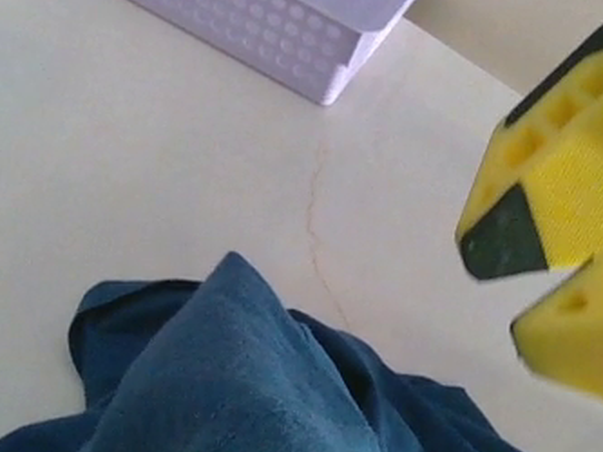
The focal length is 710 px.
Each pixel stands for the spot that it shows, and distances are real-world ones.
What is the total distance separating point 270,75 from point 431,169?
143 millimetres

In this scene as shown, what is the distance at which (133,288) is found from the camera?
0.39 meters

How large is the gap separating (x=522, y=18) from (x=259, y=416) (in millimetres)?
663

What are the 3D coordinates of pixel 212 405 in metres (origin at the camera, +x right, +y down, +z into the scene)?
(-0.012, 0.024, 0.092)

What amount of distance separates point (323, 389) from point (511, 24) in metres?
0.65

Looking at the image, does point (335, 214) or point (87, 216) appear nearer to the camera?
point (87, 216)

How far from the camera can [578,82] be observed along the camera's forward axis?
6.95 inches

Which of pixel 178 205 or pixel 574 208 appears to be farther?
pixel 178 205

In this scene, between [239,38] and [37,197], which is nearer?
[37,197]

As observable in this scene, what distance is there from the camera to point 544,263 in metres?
0.18

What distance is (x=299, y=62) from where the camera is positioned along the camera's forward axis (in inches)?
21.04

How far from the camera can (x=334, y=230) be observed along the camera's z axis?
19.01 inches

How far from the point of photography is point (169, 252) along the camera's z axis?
1.432 ft

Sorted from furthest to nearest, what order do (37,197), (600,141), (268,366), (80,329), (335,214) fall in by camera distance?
(335,214) → (37,197) → (80,329) → (600,141) → (268,366)

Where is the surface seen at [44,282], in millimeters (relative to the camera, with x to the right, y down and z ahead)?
(-147, 33, 402)

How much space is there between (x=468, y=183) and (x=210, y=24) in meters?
0.23

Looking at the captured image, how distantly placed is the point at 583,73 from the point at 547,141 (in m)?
0.02

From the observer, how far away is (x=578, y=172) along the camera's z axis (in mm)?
171

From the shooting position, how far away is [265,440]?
8.0cm

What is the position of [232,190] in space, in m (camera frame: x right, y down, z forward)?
(-0.047, -0.023, 0.481)

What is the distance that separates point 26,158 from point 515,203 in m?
0.36

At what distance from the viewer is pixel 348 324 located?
43.9 cm

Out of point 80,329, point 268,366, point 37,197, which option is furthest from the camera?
point 37,197
